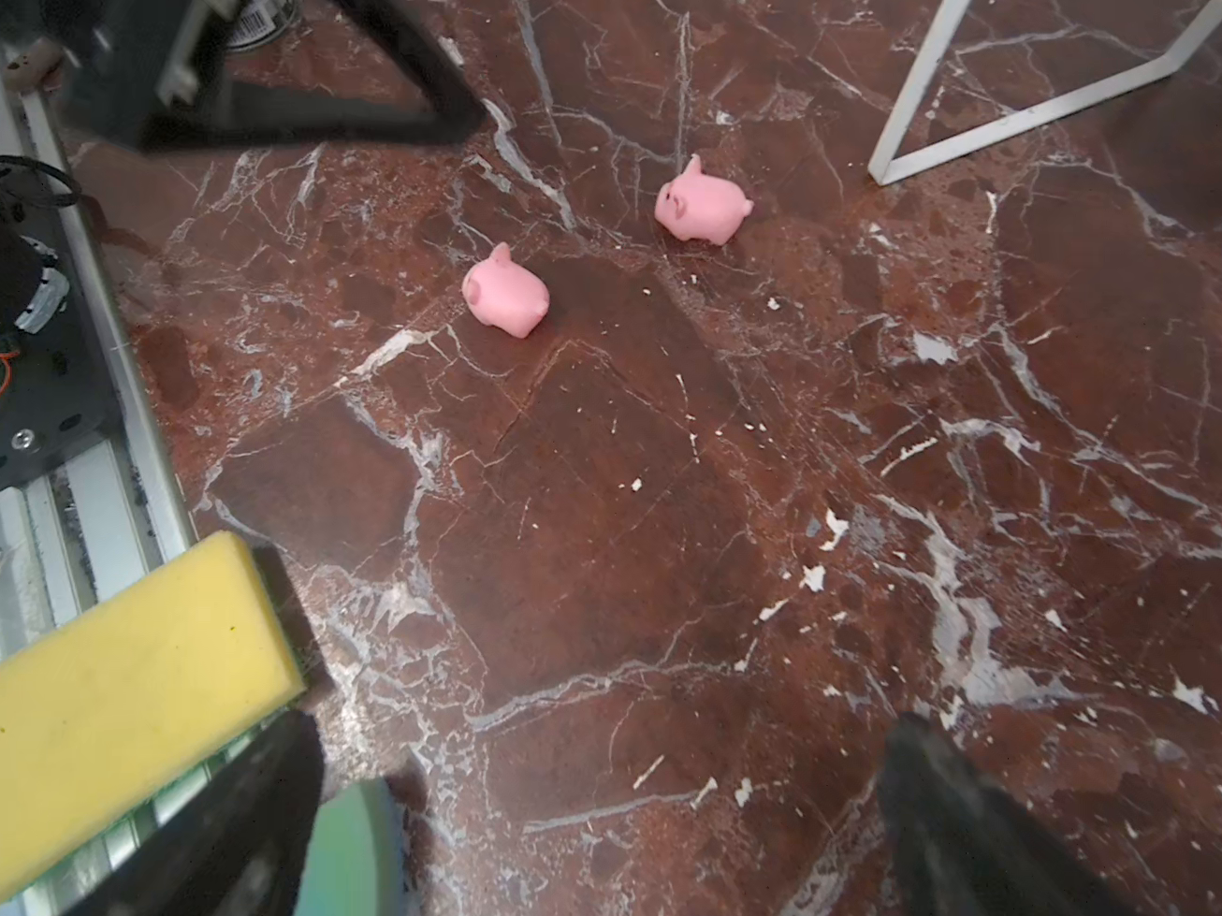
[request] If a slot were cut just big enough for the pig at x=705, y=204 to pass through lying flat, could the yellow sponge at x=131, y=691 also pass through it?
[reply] no
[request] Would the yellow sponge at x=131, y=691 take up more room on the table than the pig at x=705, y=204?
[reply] yes
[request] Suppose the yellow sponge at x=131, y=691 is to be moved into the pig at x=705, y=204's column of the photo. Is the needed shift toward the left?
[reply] no
